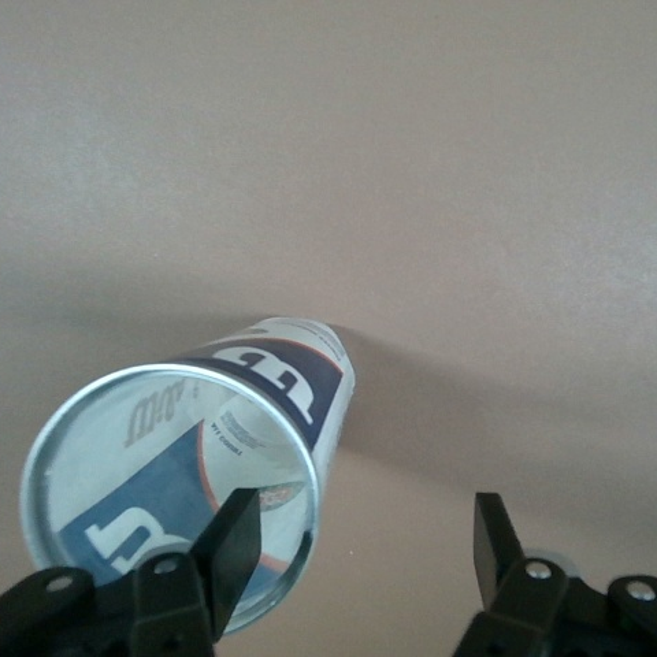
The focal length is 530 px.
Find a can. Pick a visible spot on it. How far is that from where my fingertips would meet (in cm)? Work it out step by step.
Where the fingertips would meet: pixel (366, 534), depth ≈ 16.4 cm
Can: pixel (132, 466), depth ≈ 17.5 cm
Ahead = object depth − fingertip depth = 17.5 − 16.4 = 1.1 cm
Right of the fingertips ≈ -7.9 cm
Down from the fingertips ≈ -1.8 cm
Straight-line distance = √(ahead² + right² + down²) = √(1.1² + (-7.9)² + (-1.8)²) = 8.2 cm
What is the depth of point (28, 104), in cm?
31.9
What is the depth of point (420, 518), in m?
0.35
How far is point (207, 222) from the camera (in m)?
0.33
